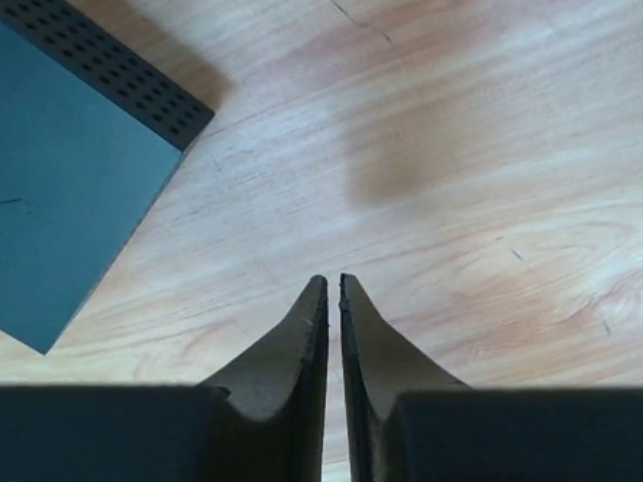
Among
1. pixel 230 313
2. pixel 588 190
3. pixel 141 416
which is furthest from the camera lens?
pixel 230 313

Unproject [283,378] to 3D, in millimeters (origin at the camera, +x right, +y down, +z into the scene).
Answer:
(-6, 20, 84)

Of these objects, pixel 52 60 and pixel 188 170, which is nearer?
pixel 52 60

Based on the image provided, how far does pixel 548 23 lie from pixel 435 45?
0.027 metres

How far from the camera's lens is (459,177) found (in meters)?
0.156

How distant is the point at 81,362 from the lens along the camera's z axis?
22.8cm

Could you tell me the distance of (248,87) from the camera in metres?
0.151

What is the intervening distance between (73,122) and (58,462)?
12.1 centimetres

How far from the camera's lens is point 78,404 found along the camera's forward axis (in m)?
0.035

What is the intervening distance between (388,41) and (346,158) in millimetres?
35

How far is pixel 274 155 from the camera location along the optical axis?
0.162 metres

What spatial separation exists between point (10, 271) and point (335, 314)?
10.1cm

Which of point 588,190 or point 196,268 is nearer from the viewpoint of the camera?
point 588,190

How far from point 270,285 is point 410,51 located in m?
0.090

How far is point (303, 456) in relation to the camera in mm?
75

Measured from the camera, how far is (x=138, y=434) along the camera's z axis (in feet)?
0.109

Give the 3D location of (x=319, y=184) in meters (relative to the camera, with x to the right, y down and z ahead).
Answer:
(-0.001, -0.017, 0.165)

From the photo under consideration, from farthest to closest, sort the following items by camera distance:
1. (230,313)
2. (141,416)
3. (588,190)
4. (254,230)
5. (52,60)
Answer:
(230,313), (254,230), (588,190), (52,60), (141,416)

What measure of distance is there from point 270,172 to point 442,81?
56mm

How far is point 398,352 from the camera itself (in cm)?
9.4

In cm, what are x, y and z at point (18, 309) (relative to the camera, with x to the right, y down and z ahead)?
(-9.5, 2.1, 17.8)

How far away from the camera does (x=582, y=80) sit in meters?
0.135

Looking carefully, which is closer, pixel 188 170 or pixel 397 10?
pixel 397 10
